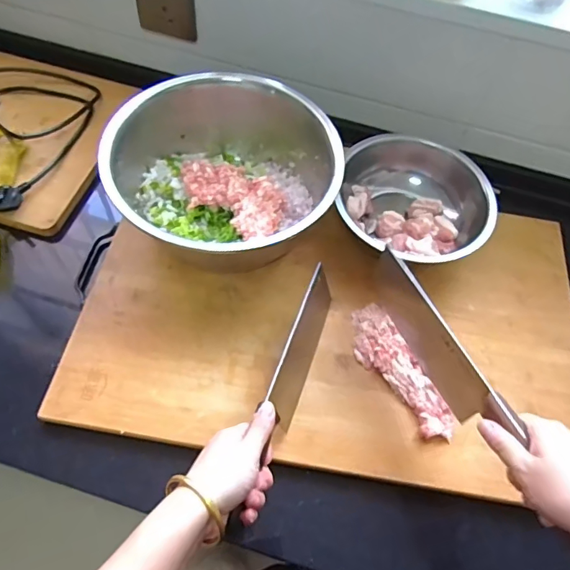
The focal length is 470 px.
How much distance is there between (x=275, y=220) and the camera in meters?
0.59

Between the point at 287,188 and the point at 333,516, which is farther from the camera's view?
the point at 287,188

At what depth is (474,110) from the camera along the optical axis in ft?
2.14

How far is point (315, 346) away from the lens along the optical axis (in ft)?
1.80

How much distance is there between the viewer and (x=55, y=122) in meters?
0.70

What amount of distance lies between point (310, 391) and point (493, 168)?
45.4 cm

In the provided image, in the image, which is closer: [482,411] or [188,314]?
[482,411]

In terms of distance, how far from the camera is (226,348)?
0.54 metres

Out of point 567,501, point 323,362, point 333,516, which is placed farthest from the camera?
point 323,362

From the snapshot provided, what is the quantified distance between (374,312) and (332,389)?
110mm

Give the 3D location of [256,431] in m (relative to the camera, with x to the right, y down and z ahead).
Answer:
(-0.025, 0.127, 0.409)

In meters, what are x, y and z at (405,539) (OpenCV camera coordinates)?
(0.124, 0.263, 0.486)

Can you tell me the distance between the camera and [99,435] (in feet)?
1.63

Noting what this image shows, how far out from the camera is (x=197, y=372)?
1.719 feet

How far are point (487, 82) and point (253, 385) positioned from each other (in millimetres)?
489

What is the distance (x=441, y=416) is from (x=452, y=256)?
0.20 metres

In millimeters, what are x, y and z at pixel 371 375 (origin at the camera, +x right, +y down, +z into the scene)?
(99, 104, 540)

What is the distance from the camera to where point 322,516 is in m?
0.48

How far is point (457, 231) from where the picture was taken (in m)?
0.63

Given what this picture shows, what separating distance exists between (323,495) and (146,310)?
11.28 inches

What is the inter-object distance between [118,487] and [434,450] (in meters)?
0.33

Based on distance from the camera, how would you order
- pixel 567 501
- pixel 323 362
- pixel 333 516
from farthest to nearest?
pixel 323 362 → pixel 333 516 → pixel 567 501
